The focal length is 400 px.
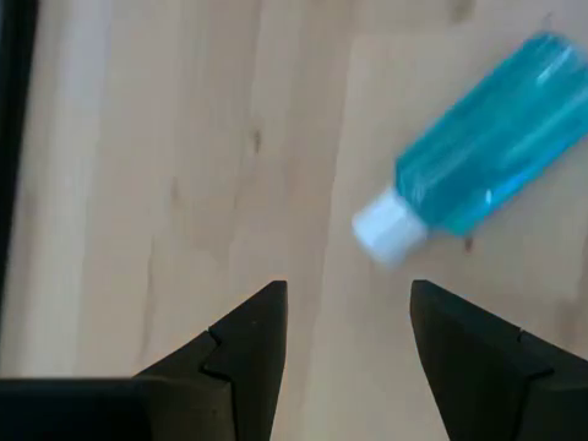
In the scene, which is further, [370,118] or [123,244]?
[123,244]

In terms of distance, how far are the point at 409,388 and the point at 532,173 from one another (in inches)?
3.60

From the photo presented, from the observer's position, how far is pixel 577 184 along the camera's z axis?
0.431ft

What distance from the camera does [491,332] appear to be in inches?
2.79

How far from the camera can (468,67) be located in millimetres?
148

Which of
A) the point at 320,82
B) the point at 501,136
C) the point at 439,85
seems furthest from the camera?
the point at 320,82

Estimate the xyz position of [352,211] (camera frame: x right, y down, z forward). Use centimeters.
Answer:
(2.4, -0.4, 16.5)

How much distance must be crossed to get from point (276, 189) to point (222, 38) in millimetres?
81

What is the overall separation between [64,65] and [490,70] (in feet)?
0.773

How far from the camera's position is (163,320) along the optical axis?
0.668 feet

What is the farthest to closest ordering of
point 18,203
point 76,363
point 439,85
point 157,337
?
point 18,203 → point 76,363 → point 157,337 → point 439,85

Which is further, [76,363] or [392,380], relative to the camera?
[76,363]

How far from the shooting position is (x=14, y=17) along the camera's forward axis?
0.246 m

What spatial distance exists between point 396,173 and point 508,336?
8.0 centimetres

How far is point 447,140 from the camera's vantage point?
132mm

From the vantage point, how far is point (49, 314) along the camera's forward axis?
0.239 metres

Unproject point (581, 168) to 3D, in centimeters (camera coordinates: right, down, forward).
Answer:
(9.9, -1.8, 13.1)

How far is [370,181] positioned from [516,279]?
6.5 centimetres

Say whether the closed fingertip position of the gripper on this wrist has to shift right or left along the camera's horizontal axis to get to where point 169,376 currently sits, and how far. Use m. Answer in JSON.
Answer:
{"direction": "left", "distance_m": 0.033}

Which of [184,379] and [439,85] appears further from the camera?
[439,85]

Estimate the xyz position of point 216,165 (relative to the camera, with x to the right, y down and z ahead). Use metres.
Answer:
(-0.037, -0.026, 0.194)

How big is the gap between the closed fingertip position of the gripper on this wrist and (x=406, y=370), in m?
0.065

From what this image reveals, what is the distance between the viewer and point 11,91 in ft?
0.817

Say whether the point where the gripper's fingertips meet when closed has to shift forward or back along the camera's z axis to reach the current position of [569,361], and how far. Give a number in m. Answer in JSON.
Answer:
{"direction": "back", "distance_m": 0.049}

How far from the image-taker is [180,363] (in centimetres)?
6.3

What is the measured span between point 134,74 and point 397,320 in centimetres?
18.6

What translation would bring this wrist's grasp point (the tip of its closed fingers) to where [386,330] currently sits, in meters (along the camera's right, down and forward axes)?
(0.022, 0.024, 0.048)
